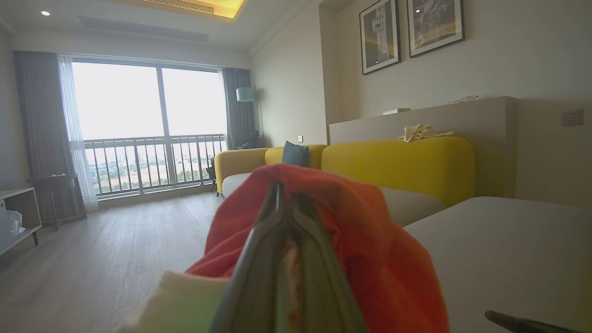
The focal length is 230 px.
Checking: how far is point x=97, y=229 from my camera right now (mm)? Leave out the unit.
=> 2038
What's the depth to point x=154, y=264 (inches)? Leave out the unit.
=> 53.7
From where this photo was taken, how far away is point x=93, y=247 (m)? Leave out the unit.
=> 1.647
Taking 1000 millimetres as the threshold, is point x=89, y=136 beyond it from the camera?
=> Yes
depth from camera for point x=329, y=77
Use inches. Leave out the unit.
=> 93.0
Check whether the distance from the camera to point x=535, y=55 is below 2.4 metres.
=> Yes
